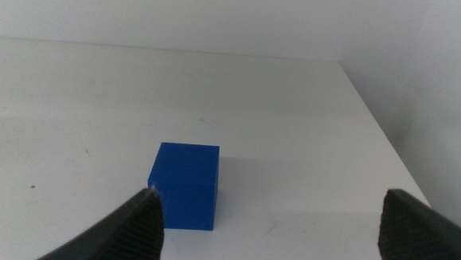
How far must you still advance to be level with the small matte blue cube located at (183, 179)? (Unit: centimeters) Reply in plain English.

Depth-wise, along the approach, the small matte blue cube located at (183, 179) lies in front of the fingers by 14 cm.

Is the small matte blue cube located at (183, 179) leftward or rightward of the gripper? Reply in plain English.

The lateral correction needed for the small matte blue cube located at (183, 179) is to the left.

